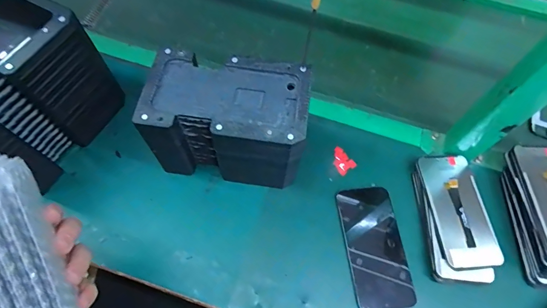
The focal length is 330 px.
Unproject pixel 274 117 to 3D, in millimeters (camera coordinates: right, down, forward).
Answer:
(1, -42, 380)

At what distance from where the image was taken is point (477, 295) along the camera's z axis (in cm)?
44.5

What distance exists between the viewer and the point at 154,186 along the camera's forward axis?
480 millimetres

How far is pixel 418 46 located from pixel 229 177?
48.5 cm

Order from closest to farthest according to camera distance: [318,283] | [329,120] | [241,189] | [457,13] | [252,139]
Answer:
[252,139] → [318,283] → [241,189] → [329,120] → [457,13]

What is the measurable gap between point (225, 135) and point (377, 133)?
0.934ft

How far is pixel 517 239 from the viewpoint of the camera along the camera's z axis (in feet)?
1.492

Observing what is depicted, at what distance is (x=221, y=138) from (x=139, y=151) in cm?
19.7

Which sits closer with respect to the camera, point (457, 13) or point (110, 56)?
point (110, 56)

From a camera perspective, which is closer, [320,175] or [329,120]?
[320,175]

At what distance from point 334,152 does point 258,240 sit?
177 mm

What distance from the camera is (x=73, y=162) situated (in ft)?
1.613

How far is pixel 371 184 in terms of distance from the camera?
0.486m

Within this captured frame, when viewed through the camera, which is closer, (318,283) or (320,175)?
(318,283)

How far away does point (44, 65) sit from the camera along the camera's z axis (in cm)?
37.5

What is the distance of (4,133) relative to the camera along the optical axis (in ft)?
1.213

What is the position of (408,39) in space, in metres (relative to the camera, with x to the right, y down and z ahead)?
(0.283, -0.238, 0.696)

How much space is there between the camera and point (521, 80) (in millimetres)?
365

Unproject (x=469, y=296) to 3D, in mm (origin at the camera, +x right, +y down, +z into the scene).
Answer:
(262, 190, 445)

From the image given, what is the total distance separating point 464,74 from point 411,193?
0.297m

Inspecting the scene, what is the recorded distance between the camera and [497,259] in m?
0.423

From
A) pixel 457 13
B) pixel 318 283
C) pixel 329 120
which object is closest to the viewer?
pixel 318 283

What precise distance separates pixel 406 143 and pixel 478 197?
126mm
